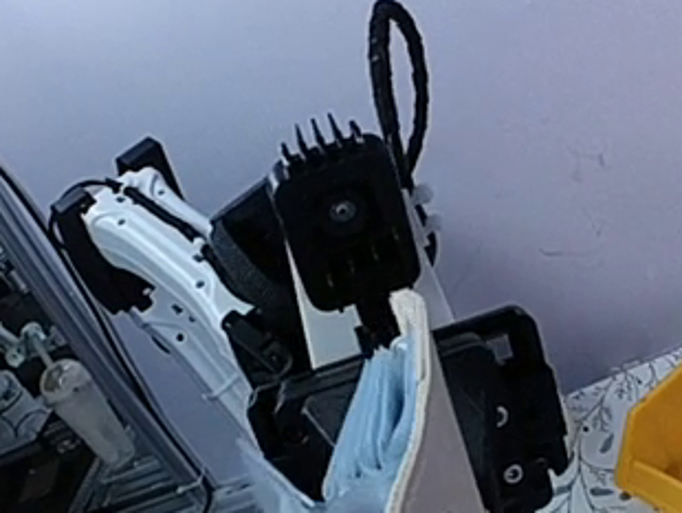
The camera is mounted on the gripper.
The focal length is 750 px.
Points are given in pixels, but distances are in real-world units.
What distance separates pixel [680, 254] from pixel [218, 507]?
=> Best guess: 61.9 cm.
For this image, is pixel [680, 254] less than 200 cm away from the camera?
=> Yes
Can you tell how far pixel [106, 496] is from the camera?
=> Roughly 105.6 cm.
Can you tell if pixel [172, 210] is closer to the camera than pixel [520, 368]?
=> No
Looking at this photo, what's the depth of pixel [78, 454]?
=> Maybe 127.9 cm.
how far apart pixel [78, 454] and pixel [306, 492]
=> Straight line: 116.5 cm.
quick q: pixel [218, 507] farther from cam than pixel [306, 492]?
=> Yes
